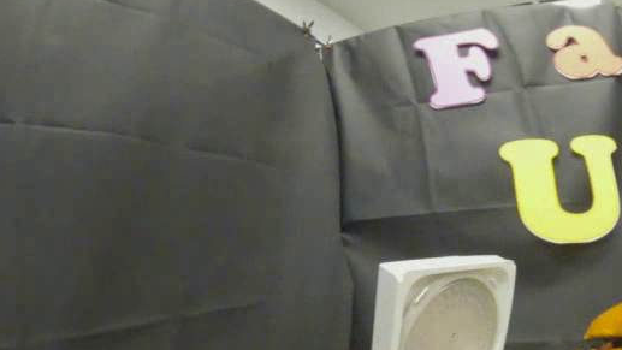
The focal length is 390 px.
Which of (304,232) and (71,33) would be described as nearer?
(71,33)

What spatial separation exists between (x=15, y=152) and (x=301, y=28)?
1.30 meters

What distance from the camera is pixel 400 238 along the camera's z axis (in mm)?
1177

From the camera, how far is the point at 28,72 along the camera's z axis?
1.847 feet

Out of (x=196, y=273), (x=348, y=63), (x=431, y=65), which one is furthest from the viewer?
(x=348, y=63)

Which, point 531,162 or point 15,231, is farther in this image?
point 531,162

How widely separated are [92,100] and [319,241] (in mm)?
793

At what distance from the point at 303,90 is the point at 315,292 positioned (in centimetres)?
79.0

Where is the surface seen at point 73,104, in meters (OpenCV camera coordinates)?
(-0.440, -0.185, 0.637)

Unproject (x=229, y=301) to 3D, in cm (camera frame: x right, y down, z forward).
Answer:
(-19.0, 33.1, 83.4)

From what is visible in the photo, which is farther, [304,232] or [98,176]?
[304,232]

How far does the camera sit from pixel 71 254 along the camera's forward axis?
1.828 ft

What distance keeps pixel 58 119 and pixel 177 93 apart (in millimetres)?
326

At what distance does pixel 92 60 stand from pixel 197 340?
733mm

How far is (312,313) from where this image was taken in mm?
1047

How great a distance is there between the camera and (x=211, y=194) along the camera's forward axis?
2.900 feet

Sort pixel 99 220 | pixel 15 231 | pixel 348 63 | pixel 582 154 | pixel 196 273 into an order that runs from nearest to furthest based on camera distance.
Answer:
pixel 15 231
pixel 99 220
pixel 196 273
pixel 582 154
pixel 348 63

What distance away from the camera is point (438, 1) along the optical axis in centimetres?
292.8

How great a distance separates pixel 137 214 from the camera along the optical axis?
27.55 inches

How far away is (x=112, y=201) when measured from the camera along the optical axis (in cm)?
65.9

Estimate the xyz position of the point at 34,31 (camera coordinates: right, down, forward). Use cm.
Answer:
(-52.2, -37.9, 58.6)

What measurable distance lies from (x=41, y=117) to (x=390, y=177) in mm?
1026

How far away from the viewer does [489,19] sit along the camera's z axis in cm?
126.3
